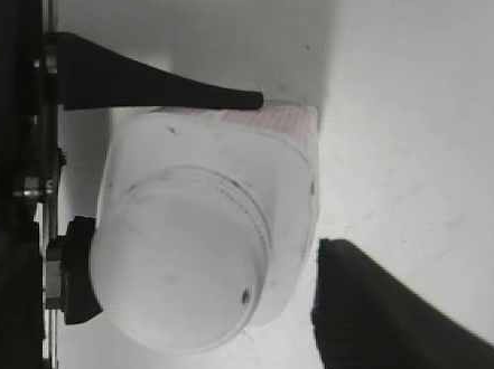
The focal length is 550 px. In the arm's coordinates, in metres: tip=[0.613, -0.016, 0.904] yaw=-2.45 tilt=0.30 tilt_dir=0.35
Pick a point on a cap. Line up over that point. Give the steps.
Cap: at (183, 259)
Spot straight below the gripper: (179, 281)
Gap right in the picture ≈ 0.001 m
Gap up in the picture ≈ 0.008 m
Picture right, in the arm's axes = (cos(yaw), sin(yaw)) = (cos(-2.45), sin(-2.45)) = (-0.770, -0.638)
Picture up, in the arm's axes = (-sin(yaw), cos(yaw)) = (0.638, -0.770)
Move = gap right * picture right + gap up * picture up = 0.001 * (-0.770, -0.638) + 0.008 * (0.638, -0.770) = (0.004, -0.007) m
Goal = tip + move = (0.613, -0.016) + (0.004, -0.007) = (0.617, -0.023) m
Distance to move = sqrt(0.004^2 + (-0.007)^2) = 0.008 m
Already lined up (within 0.02 m)? 0.008 < 0.02, so yes
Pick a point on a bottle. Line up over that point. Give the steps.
Bottle: at (283, 158)
Spot straight below the gripper: (179, 281)
Gap right in the picture ≈ 0.018 m
Gap up in the picture ≈ 0.022 m
Picture right, in the arm's axes = (cos(yaw), sin(yaw)) = (cos(-2.45), sin(-2.45)) = (-0.770, -0.638)
Picture up, in the arm's axes = (-sin(yaw), cos(yaw)) = (0.638, -0.770)
Move = gap right * picture right + gap up * picture up = 0.018 * (-0.770, -0.638) + 0.022 * (0.638, -0.770) = (0.000, -0.028) m
Goal = tip + move = (0.613, -0.016) + (0.000, -0.028) = (0.613, -0.044) m
Distance to move = sqrt(0.000^2 + (-0.028)^2) = 0.028 m
Already lined up (within 0.02 m)? 0.028 >= 0.02, so no
